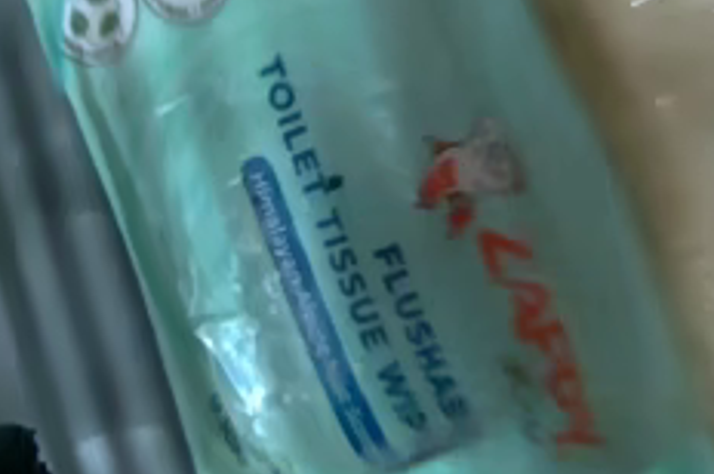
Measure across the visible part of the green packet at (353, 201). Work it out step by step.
Real size ≈ 6.5 cm
Endpoints: (138, 274), (587, 123)
Size in pixels = √((587 − 138)² + (274 − 123)²) = 474 px
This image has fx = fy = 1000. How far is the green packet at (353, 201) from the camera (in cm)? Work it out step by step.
Depth = focal length × real size ÷ size in pixels = 1000 × 6.5 ÷ 474 = 13.7 cm
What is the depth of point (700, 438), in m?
0.133
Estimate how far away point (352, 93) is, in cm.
13.2
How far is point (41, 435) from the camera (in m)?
0.174
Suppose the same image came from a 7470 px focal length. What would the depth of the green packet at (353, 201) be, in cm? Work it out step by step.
Depth = focal length × real size ÷ size in pixels = 7470 × 6.5 ÷ 474 = 102.4 cm
